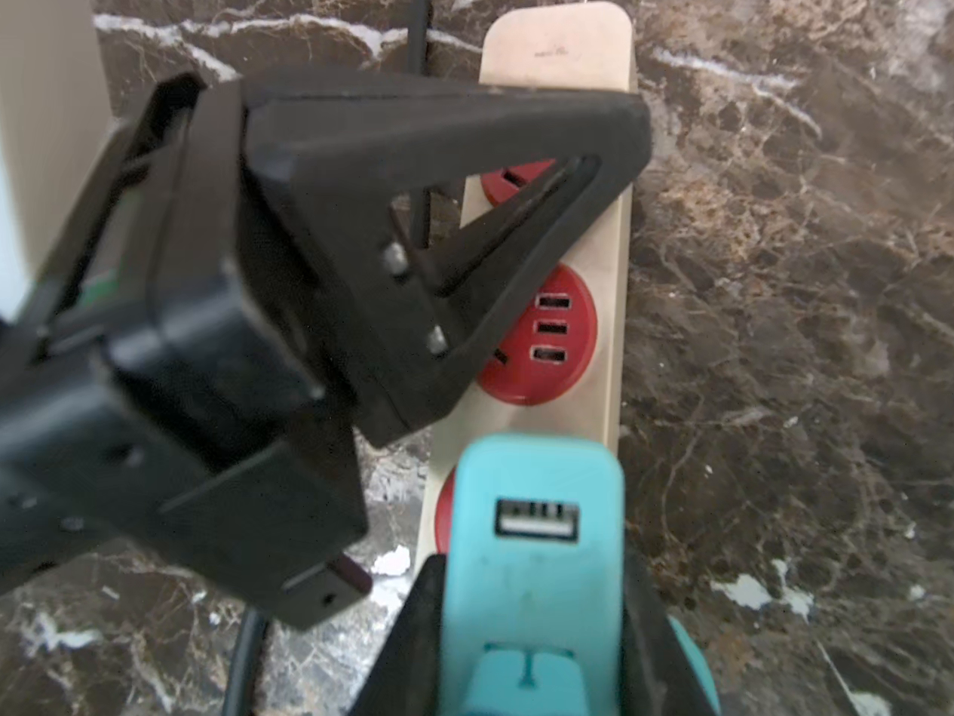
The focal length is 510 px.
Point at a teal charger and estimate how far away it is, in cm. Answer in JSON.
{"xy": [533, 561], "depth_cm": 7.3}
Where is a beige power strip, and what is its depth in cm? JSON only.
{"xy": [548, 45], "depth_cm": 15.0}
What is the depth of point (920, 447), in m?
0.135
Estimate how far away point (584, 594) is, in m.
0.072
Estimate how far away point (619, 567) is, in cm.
7.4
